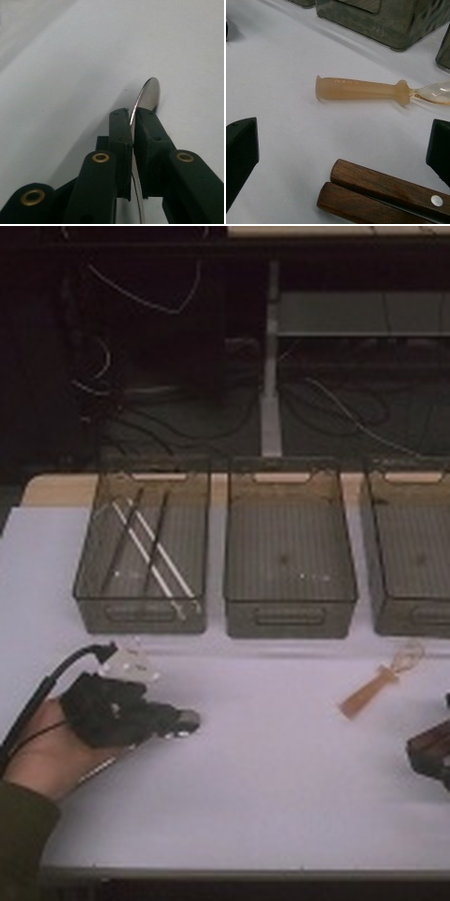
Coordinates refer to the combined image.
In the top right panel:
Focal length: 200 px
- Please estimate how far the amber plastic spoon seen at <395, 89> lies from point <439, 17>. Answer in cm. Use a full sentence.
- The Euclidean distance from the amber plastic spoon seen at <395, 89> to point <439, 17> measures 12.6 cm.
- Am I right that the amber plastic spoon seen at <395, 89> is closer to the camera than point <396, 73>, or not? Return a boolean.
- true
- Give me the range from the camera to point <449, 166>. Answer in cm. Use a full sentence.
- The camera is separated from point <449, 166> by 8.5 cm.
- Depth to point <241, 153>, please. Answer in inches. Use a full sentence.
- Seen from the camera, point <241, 153> lies at a depth of 2.9 in.
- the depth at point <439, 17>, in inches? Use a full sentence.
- Point <439, 17> appears at a camera distance of 9.4 in.
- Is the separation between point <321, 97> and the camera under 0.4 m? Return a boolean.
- true
